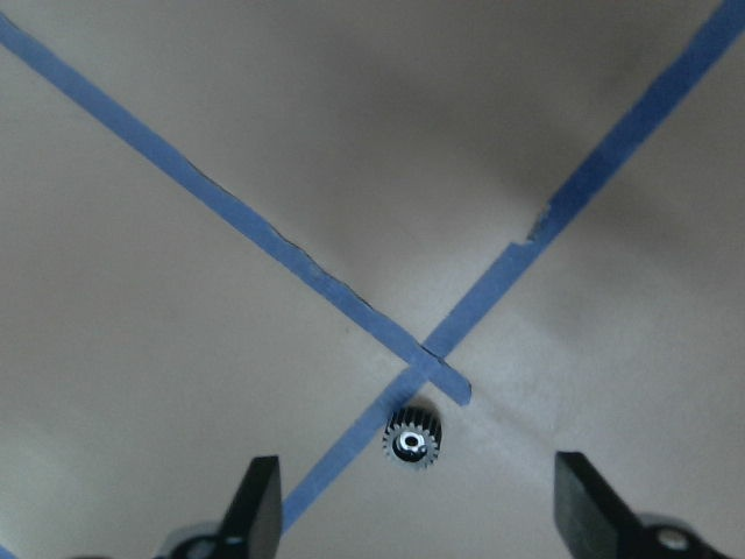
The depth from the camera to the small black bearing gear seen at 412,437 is 22.9 cm.
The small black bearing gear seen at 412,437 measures 2.4 cm across.
